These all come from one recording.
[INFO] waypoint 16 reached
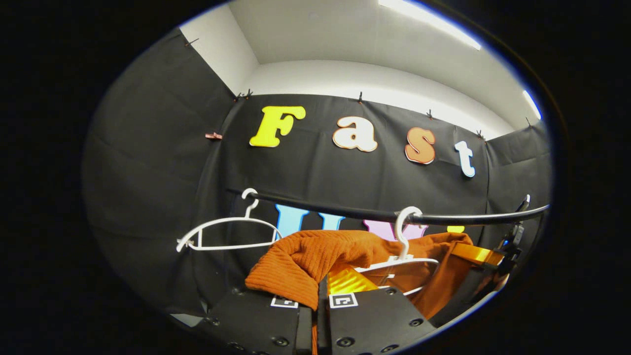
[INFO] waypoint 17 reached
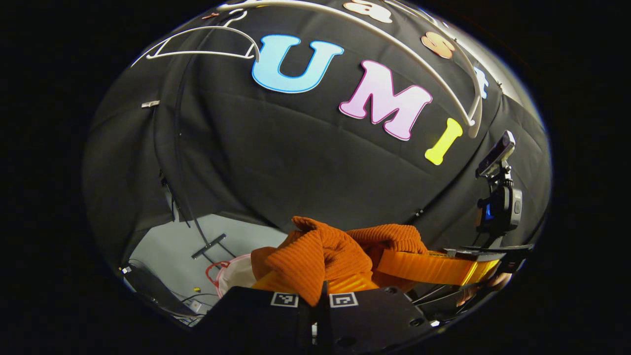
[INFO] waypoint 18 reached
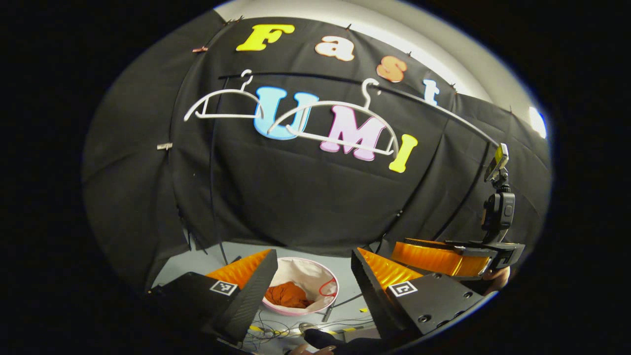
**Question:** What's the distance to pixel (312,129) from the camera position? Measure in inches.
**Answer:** 30.8 inches

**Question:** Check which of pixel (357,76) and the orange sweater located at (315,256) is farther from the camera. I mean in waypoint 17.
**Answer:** pixel (357,76)

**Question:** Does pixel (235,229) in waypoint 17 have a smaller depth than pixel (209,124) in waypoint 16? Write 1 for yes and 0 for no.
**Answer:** 0

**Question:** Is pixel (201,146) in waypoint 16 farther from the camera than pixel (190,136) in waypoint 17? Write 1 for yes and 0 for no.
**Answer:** 1

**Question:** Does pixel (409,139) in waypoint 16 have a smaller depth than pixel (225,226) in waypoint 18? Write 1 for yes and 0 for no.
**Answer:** 1

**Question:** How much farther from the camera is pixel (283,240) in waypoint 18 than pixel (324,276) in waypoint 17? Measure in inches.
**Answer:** 45.0 inches

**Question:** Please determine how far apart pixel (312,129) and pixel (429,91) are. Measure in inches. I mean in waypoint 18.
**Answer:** 32.1 inches

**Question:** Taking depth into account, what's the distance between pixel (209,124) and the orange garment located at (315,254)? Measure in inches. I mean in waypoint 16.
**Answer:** 42.8 inches

